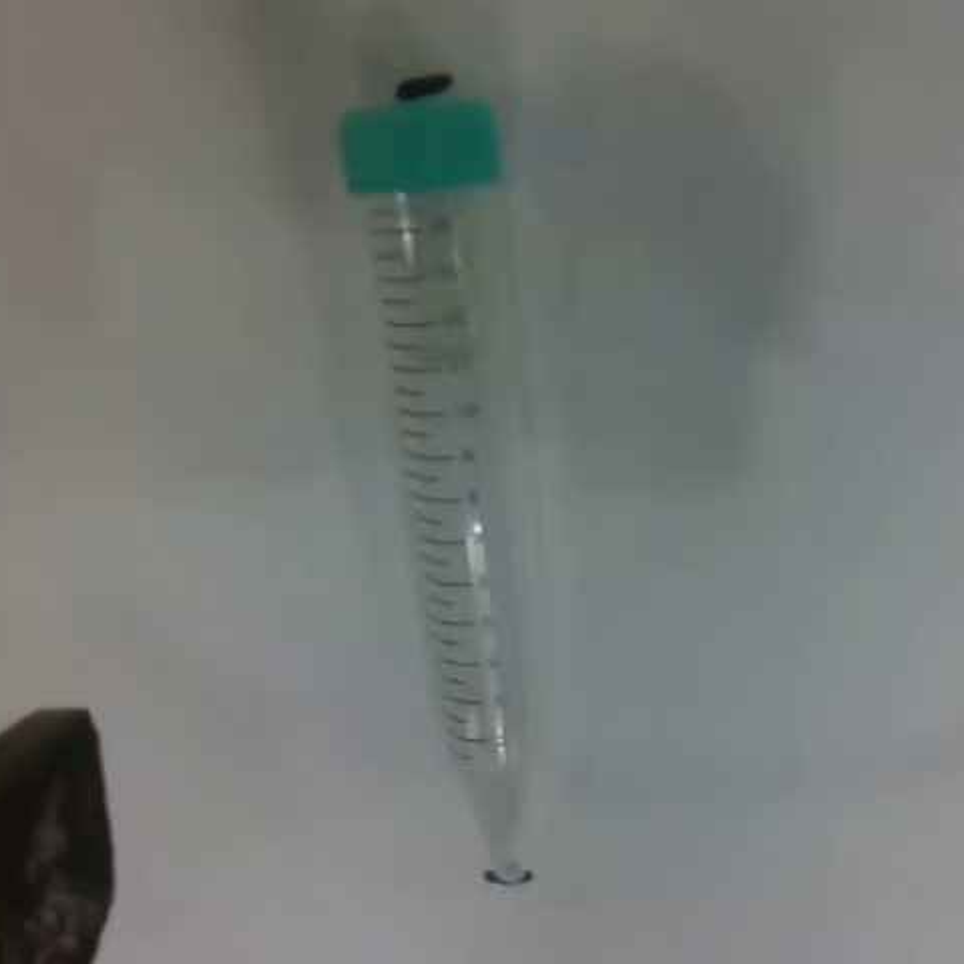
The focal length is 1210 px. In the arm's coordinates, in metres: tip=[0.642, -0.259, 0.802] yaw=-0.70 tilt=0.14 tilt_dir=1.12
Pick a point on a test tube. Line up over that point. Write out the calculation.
Test tube: at (446, 462)
Going straight down, the gripper lands at: (562, 550)
Gap right in the image ≈ -0.019 m
Gap up in the image ≈ 0.014 m
Image right, in the arm's axes = (cos(yaw), sin(yaw)) = (cos(-0.70), sin(-0.70)) = (0.765, -0.644)
Image up, in the arm's axes = (-sin(yaw), cos(yaw)) = (0.644, 0.765)
Move = gap right × image right + gap up × image up = -0.019 × (0.765, -0.644) + 0.014 × (0.644, 0.765) = (-0.006, 0.023) m
New position = tip + move = (0.642, -0.259) + (-0.006, 0.023) = (0.636, -0.236) m
Distance to move = √((-0.006)² + 0.023²) = 0.024 m
Lined up already (within 0.02 m)? 0.024 ≥ 0.02, so no
